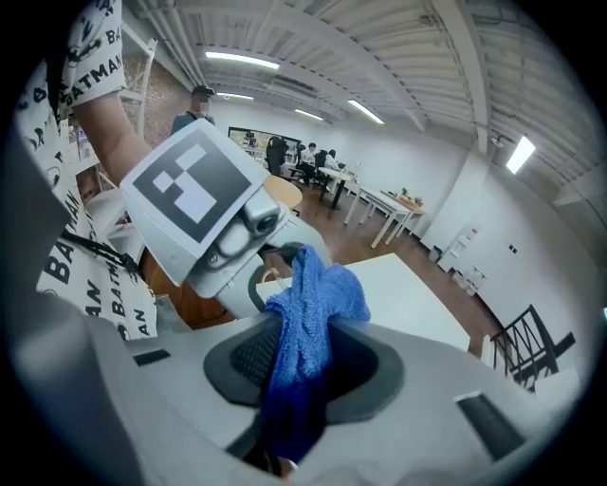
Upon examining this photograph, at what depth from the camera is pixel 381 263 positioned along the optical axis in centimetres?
62.2

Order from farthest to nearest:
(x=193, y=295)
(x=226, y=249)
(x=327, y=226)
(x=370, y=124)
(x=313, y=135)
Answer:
(x=313, y=135) → (x=370, y=124) → (x=327, y=226) → (x=193, y=295) → (x=226, y=249)

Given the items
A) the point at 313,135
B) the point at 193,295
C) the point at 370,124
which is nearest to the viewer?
the point at 193,295

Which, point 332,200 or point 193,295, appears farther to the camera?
point 332,200

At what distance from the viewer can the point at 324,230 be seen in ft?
8.083

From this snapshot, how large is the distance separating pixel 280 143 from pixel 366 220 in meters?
2.541

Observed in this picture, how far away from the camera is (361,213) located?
364.4cm

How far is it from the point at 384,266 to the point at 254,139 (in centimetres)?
557.7

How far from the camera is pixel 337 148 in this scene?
4989 mm

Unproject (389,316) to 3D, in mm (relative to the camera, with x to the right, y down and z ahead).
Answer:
(276, 249, 393)

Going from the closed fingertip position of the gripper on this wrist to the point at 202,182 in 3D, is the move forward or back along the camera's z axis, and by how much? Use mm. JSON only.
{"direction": "back", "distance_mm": 40}

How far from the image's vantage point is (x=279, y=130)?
4.891m

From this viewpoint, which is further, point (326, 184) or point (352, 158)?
point (352, 158)

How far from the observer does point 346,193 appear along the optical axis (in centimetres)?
481.1

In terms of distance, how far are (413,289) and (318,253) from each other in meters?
0.644

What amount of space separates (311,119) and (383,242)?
5.790 metres

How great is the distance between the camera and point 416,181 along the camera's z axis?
9.831ft

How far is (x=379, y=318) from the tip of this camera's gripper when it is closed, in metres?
0.412

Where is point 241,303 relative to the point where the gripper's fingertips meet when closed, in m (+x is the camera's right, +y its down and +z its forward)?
(-0.044, -0.003, -0.003)

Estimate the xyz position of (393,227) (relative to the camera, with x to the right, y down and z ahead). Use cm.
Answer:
(228.1, -33.7, 332.5)

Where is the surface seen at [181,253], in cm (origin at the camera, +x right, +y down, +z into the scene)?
(-6.6, 0.7, 6.2)

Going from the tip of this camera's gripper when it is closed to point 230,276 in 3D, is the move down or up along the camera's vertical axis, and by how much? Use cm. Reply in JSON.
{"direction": "up", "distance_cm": 2.5}

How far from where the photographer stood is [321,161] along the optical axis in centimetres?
391.5

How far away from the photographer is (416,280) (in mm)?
586

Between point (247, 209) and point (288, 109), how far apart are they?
22.316 ft

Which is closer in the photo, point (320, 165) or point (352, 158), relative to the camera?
point (320, 165)

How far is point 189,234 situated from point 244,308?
0.235ft
